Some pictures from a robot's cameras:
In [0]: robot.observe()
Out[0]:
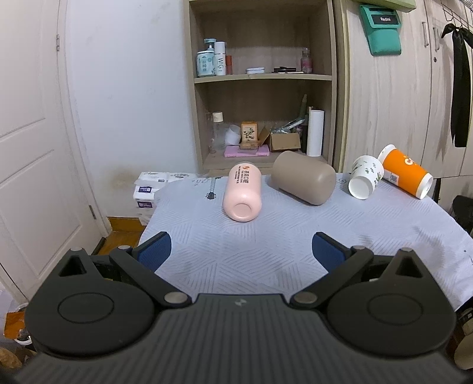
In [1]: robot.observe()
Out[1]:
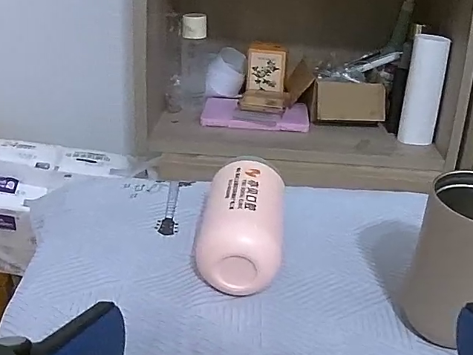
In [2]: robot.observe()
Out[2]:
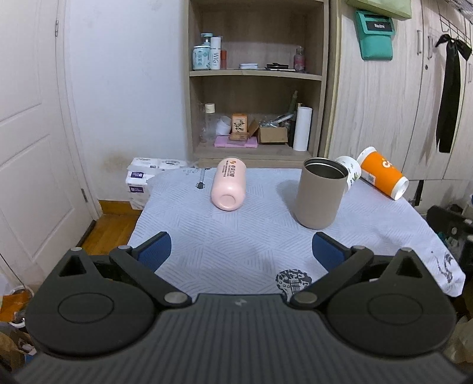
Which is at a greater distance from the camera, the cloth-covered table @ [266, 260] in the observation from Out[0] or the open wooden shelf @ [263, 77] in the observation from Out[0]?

the open wooden shelf

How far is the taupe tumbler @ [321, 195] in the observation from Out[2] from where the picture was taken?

31.4 centimetres

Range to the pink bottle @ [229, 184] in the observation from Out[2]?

36.9 centimetres

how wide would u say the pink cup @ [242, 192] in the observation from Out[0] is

5.6 centimetres

